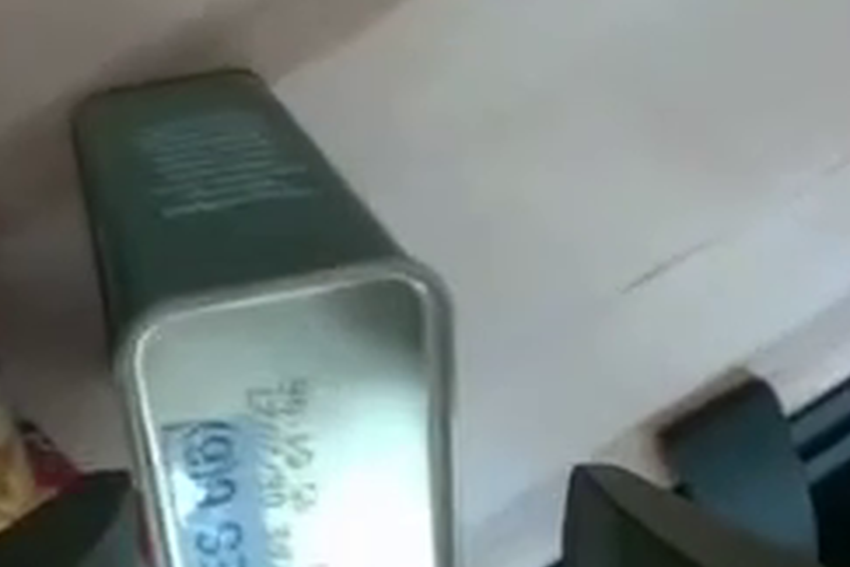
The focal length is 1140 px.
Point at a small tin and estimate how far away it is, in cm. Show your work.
Location: (278, 316)
Edges: (135, 433), (448, 374)
Apparent size = √((448 − 135)² + (433 − 374)²) = 319 px
True size ≈ 3.3 cm
Distance from the camera = focal length × true size ÷ apparent size = 1140 × 3.3 ÷ 319 = 11.8 cm
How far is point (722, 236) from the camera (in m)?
0.218
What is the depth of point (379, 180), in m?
0.194
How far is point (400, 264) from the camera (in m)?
0.112
